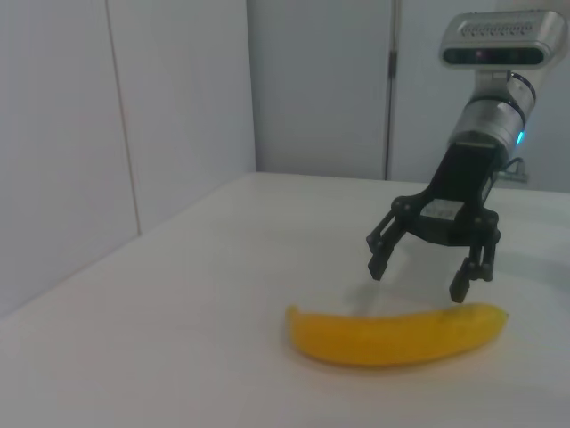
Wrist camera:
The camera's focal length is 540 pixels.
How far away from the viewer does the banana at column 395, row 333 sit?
16.8 inches.
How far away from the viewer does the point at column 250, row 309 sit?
20.3 inches.
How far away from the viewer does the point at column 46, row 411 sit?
15.3 inches.
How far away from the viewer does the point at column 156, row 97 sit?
27.5 inches.
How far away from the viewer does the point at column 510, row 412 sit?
14.8 inches.
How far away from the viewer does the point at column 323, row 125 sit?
37.0 inches.
